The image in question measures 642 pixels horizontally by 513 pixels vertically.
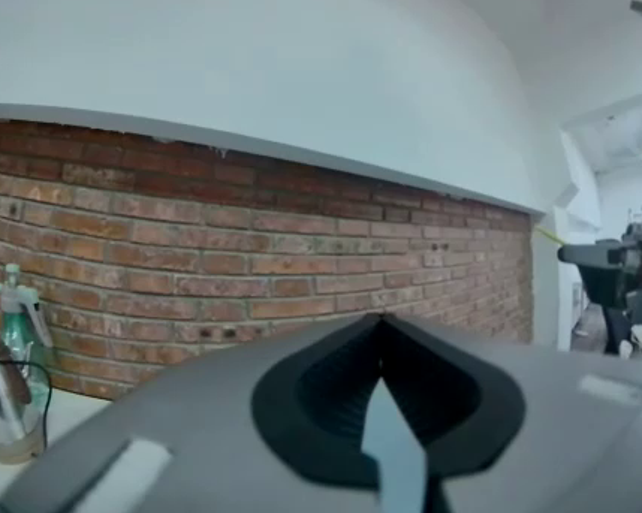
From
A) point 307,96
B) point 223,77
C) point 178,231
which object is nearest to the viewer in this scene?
point 223,77

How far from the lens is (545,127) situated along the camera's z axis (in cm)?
97.1

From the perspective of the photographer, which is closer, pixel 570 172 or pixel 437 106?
pixel 437 106

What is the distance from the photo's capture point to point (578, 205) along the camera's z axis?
1.700 m

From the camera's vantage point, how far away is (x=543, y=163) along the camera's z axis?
1.029 meters

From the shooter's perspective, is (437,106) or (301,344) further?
(437,106)

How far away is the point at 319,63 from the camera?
0.482 metres

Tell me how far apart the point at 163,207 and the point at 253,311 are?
0.335 metres

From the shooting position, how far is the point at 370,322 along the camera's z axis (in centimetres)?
10.7

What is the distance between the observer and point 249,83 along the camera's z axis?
1.413 ft

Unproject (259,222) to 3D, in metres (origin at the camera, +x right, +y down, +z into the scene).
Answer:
(-0.161, -0.086, 0.595)

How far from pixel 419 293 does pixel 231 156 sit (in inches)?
29.73

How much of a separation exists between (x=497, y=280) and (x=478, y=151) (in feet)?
2.302

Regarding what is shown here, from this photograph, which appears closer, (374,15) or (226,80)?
(226,80)

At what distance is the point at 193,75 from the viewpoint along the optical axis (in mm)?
388

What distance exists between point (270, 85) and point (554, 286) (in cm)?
190.5

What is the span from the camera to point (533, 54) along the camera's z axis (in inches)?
34.42

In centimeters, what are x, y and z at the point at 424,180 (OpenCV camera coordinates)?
(32.4, -23.8, 64.2)

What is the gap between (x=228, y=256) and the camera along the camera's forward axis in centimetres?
57.2

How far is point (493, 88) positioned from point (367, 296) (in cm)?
133.9

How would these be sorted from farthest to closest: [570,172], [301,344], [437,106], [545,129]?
1. [545,129]
2. [570,172]
3. [437,106]
4. [301,344]

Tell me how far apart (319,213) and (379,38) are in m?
0.657

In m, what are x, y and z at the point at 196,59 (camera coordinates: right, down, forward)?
(-0.312, -0.421, 0.383)
